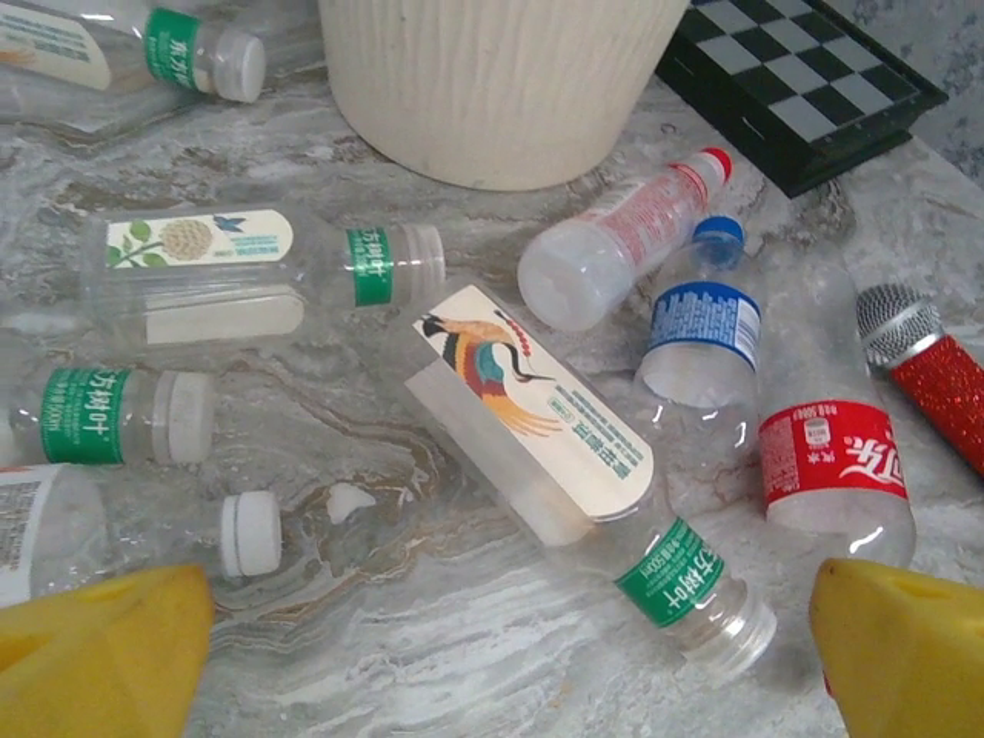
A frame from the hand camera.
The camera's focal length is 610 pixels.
Setting something down next to the bird-label bottle located at column 525, row 423 but not between the red glittery tube and the bird-label bottle located at column 525, row 423, which side of the bird-label bottle located at column 525, row 423 should it go, left or right?
A. right B. left
B
Viewing this image upside down (turned, not mirrored), which side of the red glittery tube is the bird-label bottle located at column 525, row 423 on, left or right?
A. right B. left
A
